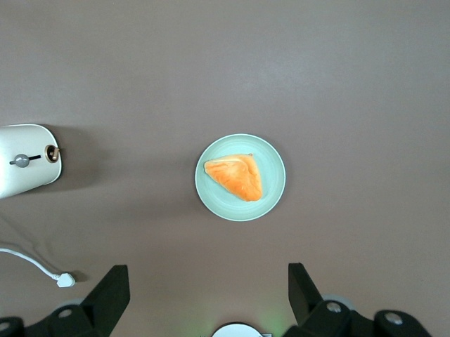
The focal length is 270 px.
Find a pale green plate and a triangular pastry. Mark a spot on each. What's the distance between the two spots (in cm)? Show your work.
Pale green plate: at (274, 193), depth ≈ 61.9 cm
Triangular pastry: at (235, 176), depth ≈ 58.1 cm
Difference across the image ≈ 9.8 cm
Depth difference = 61.9 − 58.1 = 3.8 cm
Distance = √(difference across the image² + depth difference²) = √(9.8² + 3.8²) = 10.5 cm
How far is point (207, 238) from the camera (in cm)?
65.5
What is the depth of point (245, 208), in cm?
62.9
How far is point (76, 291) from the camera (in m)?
0.688
